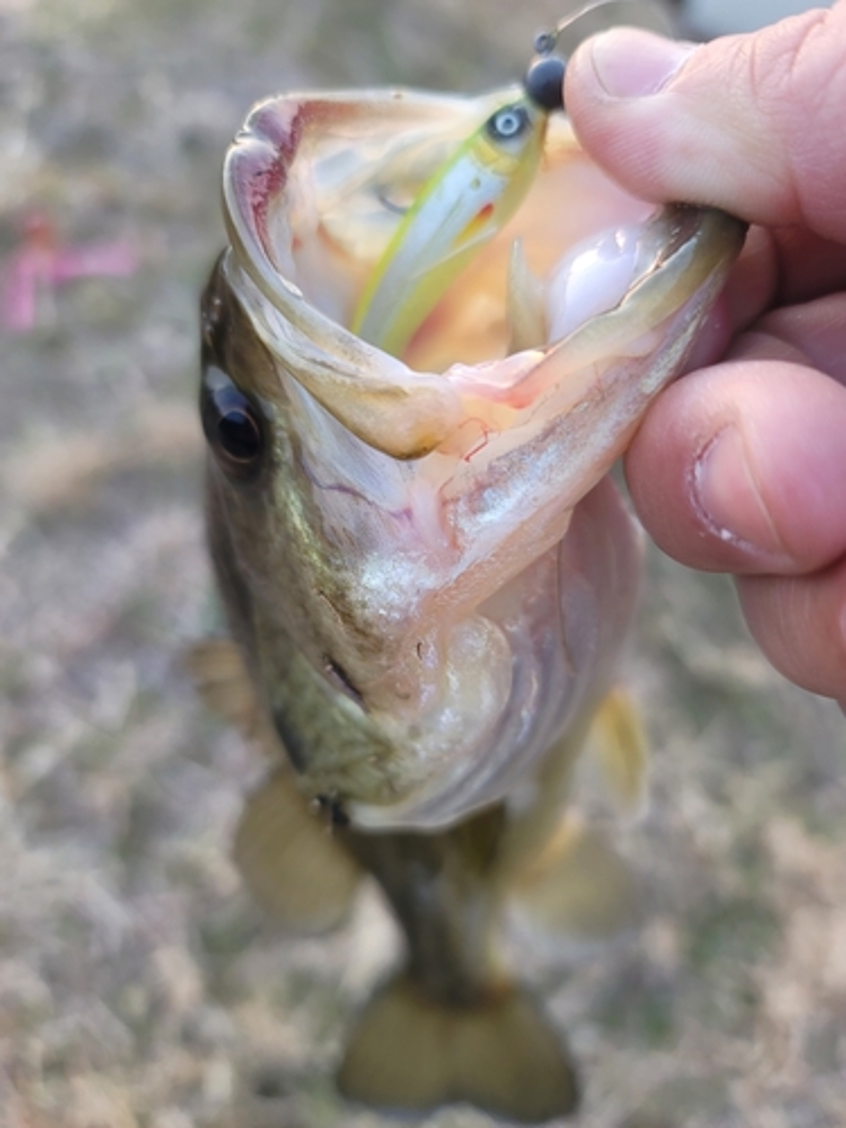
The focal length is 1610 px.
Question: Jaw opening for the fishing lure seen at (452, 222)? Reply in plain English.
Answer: roughly 9 mm

